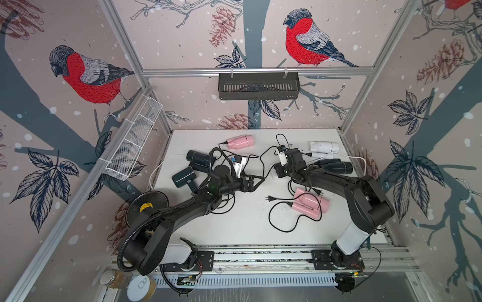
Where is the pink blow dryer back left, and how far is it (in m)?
(238, 142), 1.088 m
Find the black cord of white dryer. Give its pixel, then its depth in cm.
(289, 144), 115.8 cm
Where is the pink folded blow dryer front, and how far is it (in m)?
(310, 205), 0.862 m
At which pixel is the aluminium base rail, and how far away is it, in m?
(251, 258), 0.761 m
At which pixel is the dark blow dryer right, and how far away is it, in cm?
(337, 166), 96.9 cm
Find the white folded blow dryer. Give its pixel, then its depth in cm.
(319, 149), 106.4 cm
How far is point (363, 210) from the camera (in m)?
0.472
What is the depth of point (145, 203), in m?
0.767
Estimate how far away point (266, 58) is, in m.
0.924
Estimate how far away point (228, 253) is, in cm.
77.7
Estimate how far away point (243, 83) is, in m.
0.962
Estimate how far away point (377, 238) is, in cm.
80.2
